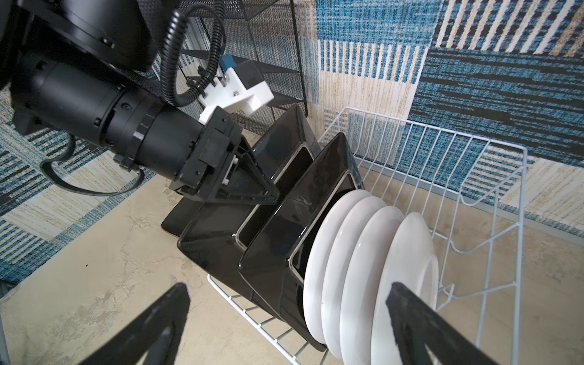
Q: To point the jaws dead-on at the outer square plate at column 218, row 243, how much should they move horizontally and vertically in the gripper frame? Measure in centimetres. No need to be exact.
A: 7cm to the left / 6cm down
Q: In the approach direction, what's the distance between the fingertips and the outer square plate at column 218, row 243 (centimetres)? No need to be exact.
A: 10cm
